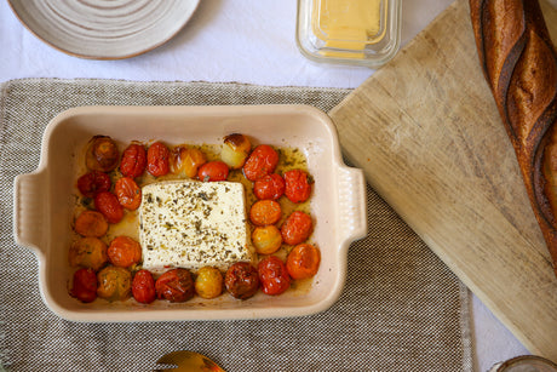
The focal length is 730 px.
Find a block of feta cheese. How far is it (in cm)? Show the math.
Position in the image: (194, 225)
Endpoints: (139, 225), (247, 224)
Span in the image = √((247 − 139)² + (225 − 224)²) = 108 px
True span ≈ 10.0 cm
Depth = focal length × true span ÷ span in the image = 730 × 10.0 ÷ 108 = 67.6 cm
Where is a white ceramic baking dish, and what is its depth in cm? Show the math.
Position in the image: (189, 127)
Endpoints: (15, 205), (363, 200)
Span in the image = √((363 − 15)² + (205 − 200)²) = 348 px
True span ≈ 31.6 cm
Depth = focal length × true span ÷ span in the image = 730 × 31.6 ÷ 348 = 66.3 cm
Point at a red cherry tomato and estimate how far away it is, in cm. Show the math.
Position in the image: (273, 275)
Endpoints: (266, 257), (279, 293)
Span in the image = √((279 − 266)² + (293 − 257)²) = 38 px
True span ≈ 3.5 cm
Depth = focal length × true span ÷ span in the image = 730 × 3.5 ÷ 38 = 67.2 cm
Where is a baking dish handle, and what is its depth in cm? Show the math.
Position in the image: (29, 210)
Endpoints: (29, 173), (29, 247)
Span in the image = 247 − 173 = 74 px
True span ≈ 6.3 cm
Depth = focal length × true span ÷ span in the image = 730 × 6.3 ÷ 74 = 62.1 cm
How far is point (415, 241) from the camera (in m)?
0.71
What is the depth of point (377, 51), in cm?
71.9
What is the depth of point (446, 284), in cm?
71.1
